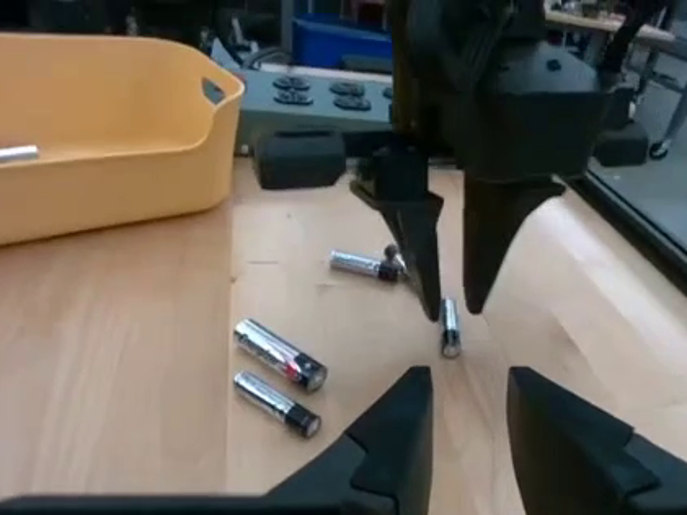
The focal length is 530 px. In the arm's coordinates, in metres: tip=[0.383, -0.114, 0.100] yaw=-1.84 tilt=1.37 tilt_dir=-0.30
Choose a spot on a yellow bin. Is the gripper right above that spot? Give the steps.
Yellow bin: at (121, 105)
Spot straight below the gripper: below the picture
Gap right in the picture ≈ -0.229 m
Gap up in the picture ≈ 0.321 m
Picture right, in the arm's axes = (cos(yaw), sin(yaw)) = (cos(-1.84), sin(-1.84)) = (-0.266, -0.964)
Picture up, in the arm's axes = (-sin(yaw), cos(yaw)) = (0.964, -0.266)
Move = gap right · picture right + gap up · picture up = -0.229 · (-0.266, -0.964) + 0.321 · (0.964, -0.266) = (0.370, 0.135) m
New position = tip + move = (0.383, -0.114) + (0.370, 0.135) = (0.753, 0.021) m
Length of the move = √(0.370² + 0.135²) = 0.394 m
Lined up (within 0.02 m)? 0.394 ≥ 0.02, so no
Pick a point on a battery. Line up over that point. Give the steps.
Battery: at (274, 351)
Spot straight below the gripper: below the picture
Gap right in the picture ≈ -0.065 m
Gap up in the picture ≈ 0.110 m
Picture right, in the arm's axes = (cos(yaw), sin(yaw)) = (cos(-1.84), sin(-1.84)) = (-0.266, -0.964)
Picture up, in the arm's axes = (-sin(yaw), cos(yaw)) = (0.964, -0.266)
Move = gap right · picture right + gap up · picture up = -0.065 · (-0.266, -0.964) + 0.110 · (0.964, -0.266) = (0.123, 0.033) m
New position = tip + move = (0.383, -0.114) + (0.123, 0.033) = (0.506, -0.081) m
Length of the move = √(0.123² + 0.033²) = 0.127 m
Lined up before the move (within 0.02 m)? 0.127 ≥ 0.02, so no
